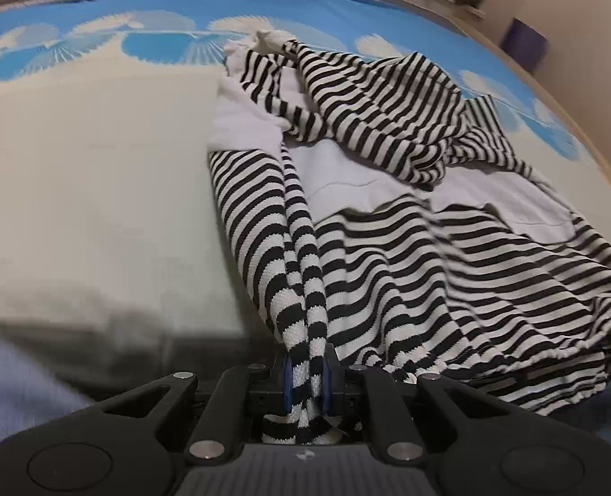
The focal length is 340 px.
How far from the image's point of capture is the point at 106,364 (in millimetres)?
202

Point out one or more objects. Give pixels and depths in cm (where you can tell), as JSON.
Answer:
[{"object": "sweater", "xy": [408, 248]}, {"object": "bed", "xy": [82, 203], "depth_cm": 25.9}]

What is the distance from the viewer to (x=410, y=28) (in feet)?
2.985

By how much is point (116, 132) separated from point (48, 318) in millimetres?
220

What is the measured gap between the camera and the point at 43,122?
30.4 cm

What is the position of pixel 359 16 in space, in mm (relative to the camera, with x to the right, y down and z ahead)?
(159, -701, 830)

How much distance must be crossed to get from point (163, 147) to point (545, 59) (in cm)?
178.8

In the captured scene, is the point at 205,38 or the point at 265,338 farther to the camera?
the point at 205,38

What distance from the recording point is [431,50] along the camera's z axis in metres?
0.804

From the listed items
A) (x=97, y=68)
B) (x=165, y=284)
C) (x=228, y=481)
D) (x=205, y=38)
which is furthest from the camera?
(x=205, y=38)

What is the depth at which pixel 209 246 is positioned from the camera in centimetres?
26.6

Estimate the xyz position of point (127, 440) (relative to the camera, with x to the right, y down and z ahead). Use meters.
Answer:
(-0.038, 0.040, 0.055)

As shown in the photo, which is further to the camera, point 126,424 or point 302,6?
point 302,6

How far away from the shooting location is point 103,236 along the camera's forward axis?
0.811 feet

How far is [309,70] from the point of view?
357 mm

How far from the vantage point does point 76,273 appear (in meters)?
0.222

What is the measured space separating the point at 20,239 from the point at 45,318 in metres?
0.089
